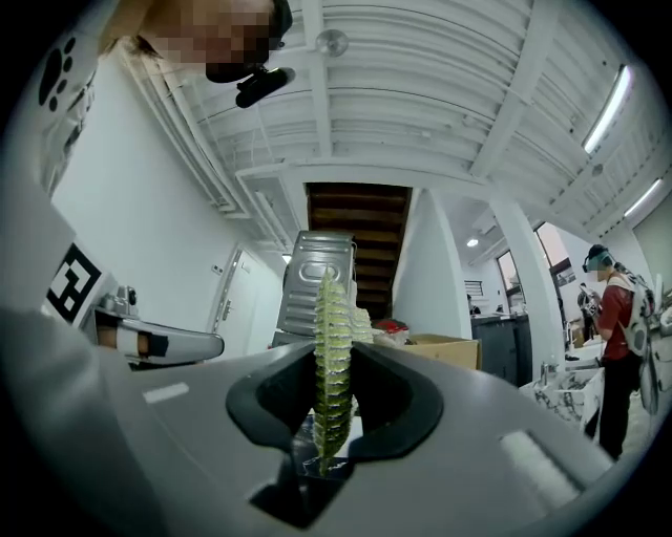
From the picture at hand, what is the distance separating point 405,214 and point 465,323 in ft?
4.512

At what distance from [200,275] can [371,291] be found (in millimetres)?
2490

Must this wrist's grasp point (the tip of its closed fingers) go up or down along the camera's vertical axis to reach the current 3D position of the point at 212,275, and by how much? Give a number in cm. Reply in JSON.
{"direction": "down", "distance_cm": 11.5}

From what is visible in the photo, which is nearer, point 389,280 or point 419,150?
point 419,150

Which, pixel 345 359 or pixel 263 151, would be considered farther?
pixel 263 151

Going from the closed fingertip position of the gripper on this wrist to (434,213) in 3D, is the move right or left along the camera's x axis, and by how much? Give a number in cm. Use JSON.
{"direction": "right", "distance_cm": 94.3}

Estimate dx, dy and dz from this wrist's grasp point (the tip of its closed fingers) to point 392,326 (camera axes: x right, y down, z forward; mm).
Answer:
(362, 374, 892)

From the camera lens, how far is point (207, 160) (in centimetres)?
123.3

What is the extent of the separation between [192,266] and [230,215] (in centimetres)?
88.6

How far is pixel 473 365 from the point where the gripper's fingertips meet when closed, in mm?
1013

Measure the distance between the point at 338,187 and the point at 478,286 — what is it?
4235mm

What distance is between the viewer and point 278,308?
12.605 feet

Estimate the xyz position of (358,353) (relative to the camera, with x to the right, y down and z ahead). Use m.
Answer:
(0.010, 0.049, 0.078)

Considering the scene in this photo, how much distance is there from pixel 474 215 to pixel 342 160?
7.757ft

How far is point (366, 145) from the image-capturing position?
4.551 feet

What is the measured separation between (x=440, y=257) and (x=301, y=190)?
5.235ft

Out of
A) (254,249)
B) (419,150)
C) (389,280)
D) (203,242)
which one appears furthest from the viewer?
(254,249)

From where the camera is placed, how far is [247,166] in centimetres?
162.2

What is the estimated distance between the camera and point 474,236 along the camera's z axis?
2.540m

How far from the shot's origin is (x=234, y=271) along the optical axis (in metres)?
2.307

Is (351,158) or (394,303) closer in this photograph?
(351,158)

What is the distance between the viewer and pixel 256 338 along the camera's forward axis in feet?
9.421

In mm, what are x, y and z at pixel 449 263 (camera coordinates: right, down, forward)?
(885, 3, 1123)

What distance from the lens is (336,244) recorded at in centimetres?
126.0

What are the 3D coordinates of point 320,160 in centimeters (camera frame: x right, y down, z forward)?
(-18.1, -99.5, 137.6)

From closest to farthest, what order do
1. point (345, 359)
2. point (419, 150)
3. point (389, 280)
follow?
point (345, 359)
point (419, 150)
point (389, 280)

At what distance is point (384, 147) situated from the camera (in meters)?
1.381
